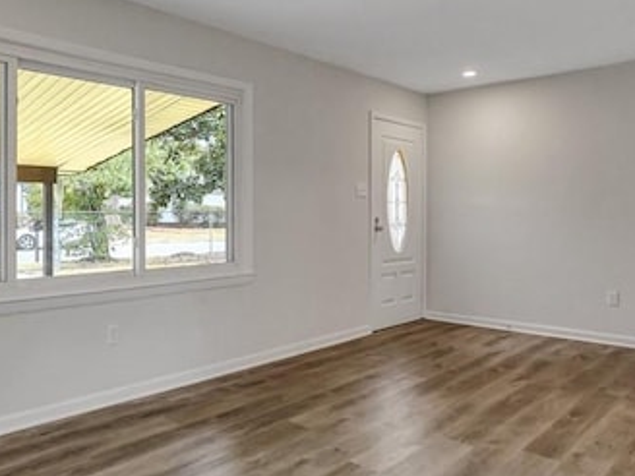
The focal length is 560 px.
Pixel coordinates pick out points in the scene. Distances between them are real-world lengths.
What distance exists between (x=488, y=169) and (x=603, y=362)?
224 centimetres

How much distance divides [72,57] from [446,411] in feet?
10.4

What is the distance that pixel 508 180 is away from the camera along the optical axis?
235 inches

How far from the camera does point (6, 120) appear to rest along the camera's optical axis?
9.89 feet

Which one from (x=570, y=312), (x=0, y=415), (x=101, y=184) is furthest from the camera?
(x=570, y=312)

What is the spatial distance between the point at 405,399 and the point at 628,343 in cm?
274

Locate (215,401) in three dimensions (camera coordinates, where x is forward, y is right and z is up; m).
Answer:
(3.62, -0.67, -1.05)

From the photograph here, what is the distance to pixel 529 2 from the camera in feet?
12.1

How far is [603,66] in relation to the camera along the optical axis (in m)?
5.37

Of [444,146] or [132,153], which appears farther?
[444,146]

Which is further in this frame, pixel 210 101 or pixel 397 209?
pixel 397 209

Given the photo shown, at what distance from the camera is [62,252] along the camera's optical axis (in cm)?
336

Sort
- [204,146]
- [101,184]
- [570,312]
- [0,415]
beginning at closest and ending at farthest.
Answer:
1. [0,415]
2. [101,184]
3. [204,146]
4. [570,312]

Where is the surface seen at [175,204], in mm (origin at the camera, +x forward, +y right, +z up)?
(3997, -1053, 255)

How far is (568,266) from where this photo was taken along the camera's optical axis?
222 inches

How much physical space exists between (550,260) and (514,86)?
1821 mm

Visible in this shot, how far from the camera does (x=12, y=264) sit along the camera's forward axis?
10.1ft

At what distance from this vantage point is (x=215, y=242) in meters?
4.31

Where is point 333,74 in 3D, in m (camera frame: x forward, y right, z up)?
(5.19, 0.14, 1.55)

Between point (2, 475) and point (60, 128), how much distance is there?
6.46 feet

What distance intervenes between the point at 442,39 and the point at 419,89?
1.81 metres

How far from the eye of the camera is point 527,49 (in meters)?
4.75

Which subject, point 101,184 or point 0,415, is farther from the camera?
point 101,184
